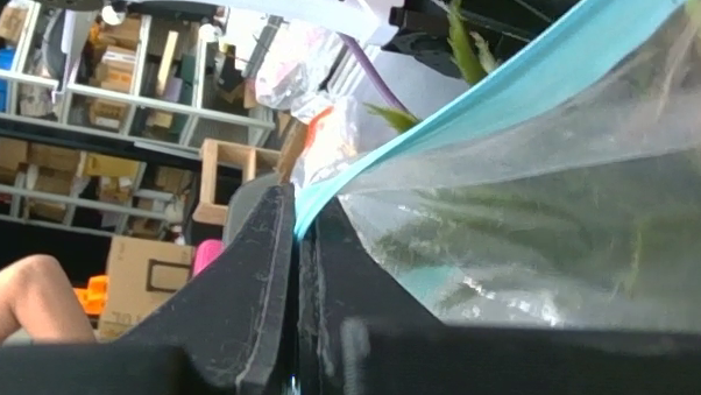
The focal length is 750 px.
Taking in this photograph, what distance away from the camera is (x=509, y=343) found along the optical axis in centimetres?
3.6

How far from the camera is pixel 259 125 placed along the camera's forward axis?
4681mm

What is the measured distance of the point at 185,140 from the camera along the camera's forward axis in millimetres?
4605

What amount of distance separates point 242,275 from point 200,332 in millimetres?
17

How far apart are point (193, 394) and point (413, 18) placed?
18.78 inches

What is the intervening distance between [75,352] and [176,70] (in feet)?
15.664

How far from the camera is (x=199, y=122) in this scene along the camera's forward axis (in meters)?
4.660

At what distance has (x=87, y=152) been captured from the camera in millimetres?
4579

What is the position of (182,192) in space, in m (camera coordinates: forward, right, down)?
(4.776, -1.082, -0.036)

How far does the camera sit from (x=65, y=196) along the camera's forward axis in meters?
4.528

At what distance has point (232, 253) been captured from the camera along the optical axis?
0.105 m

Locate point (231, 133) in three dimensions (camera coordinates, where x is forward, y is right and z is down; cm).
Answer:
(469.9, -75.9, -41.1)

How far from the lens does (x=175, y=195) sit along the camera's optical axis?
4.768m

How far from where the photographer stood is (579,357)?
3.5cm

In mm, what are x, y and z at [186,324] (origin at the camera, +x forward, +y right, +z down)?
(81, -18, 13)
